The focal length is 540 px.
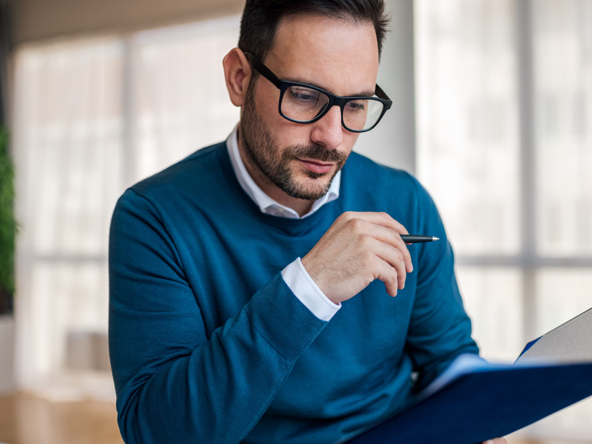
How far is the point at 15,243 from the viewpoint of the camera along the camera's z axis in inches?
163

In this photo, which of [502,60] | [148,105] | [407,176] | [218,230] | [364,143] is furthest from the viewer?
[148,105]

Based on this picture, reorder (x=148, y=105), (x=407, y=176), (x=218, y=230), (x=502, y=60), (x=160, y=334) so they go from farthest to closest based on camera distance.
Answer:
1. (x=148, y=105)
2. (x=502, y=60)
3. (x=407, y=176)
4. (x=218, y=230)
5. (x=160, y=334)

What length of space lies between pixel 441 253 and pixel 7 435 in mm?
3033

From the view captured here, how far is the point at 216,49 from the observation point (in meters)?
3.68

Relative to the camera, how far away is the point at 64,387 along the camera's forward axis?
409 centimetres

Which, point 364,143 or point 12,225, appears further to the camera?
point 12,225

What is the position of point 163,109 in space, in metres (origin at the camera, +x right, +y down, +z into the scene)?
(-0.93, -0.79, 3.86)

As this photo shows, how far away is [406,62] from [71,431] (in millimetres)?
2839

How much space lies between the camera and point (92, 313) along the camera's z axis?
160 inches

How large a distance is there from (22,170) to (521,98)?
3725mm

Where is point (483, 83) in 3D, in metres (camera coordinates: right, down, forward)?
(1.07, -0.79, 3.01)

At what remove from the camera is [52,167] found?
13.9 feet

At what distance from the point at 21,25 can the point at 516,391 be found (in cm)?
494

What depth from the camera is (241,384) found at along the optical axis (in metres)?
0.77

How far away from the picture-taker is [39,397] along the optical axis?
401 centimetres

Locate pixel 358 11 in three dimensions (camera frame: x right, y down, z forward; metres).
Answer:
(0.11, -0.38, 0.97)

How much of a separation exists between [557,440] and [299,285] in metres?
2.71

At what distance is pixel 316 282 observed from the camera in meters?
0.78

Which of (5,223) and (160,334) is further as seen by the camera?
(5,223)

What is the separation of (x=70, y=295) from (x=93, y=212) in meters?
0.67

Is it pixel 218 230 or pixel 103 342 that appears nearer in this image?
pixel 218 230

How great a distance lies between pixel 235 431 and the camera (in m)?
0.79
